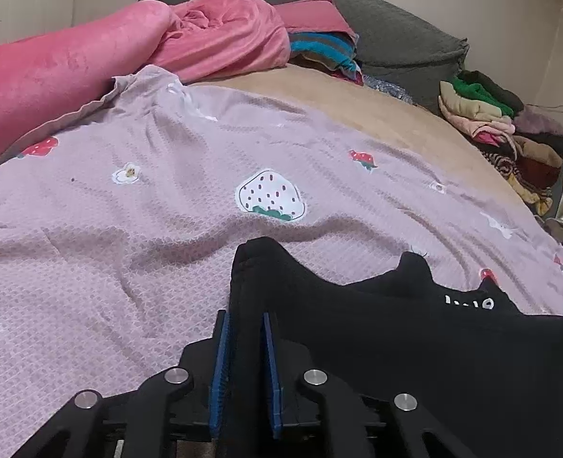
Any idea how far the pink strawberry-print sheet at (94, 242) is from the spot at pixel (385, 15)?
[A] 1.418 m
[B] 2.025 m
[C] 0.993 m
B

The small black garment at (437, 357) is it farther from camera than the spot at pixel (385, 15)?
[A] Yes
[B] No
B

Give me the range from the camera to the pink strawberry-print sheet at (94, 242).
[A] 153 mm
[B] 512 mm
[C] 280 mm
A

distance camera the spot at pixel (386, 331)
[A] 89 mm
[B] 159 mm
B

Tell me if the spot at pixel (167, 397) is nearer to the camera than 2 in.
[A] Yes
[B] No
B

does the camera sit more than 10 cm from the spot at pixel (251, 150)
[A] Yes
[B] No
A

